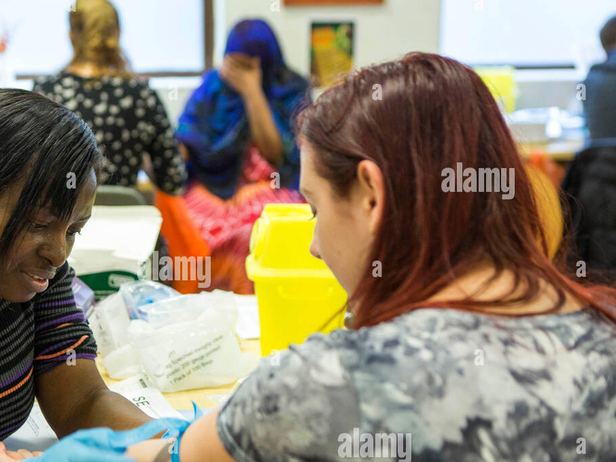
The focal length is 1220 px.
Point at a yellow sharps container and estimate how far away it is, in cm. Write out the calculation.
Pixel: (291, 279)
Edges: (277, 203), (303, 340)
Size in the image = sqrt((303 - 277)^2 + (340 - 203)^2) = 139 px
Real size ≈ 22.1 cm
Distance = focal length * real size / size in the image = 1220 * 22.1 / 139 = 194.0 cm
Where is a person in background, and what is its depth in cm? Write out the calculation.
Pixel: (241, 147)
Edges: (223, 288), (257, 20)
Size in the image = sqrt((257 - 223)^2 + (288 - 20)^2) = 270 px
Real size ≈ 78.7 cm
Distance = focal length * real size / size in the image = 1220 * 78.7 / 270 = 355.6 cm
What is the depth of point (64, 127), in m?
1.58
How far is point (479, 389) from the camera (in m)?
1.27
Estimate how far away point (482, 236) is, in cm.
136.8
